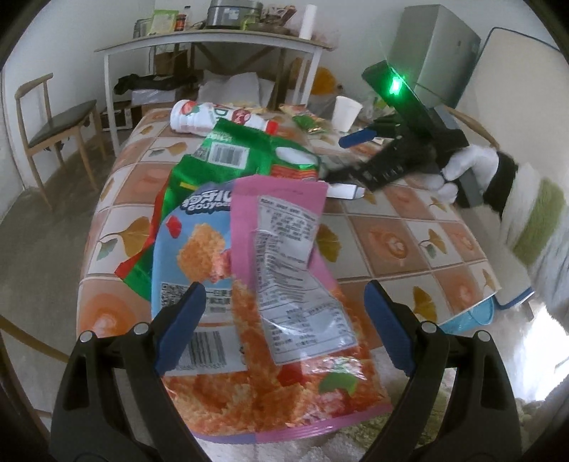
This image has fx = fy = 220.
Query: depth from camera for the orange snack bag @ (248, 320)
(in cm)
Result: 12.5 cm
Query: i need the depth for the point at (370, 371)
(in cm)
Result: 9.8 cm
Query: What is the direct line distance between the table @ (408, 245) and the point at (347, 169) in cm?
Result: 14.0 cm
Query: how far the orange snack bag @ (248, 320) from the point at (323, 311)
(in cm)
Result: 4.6 cm
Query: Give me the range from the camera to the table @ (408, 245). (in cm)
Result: 26.4 cm
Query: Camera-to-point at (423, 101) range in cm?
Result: 141.1 cm
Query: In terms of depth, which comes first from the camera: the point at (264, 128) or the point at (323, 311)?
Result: the point at (323, 311)
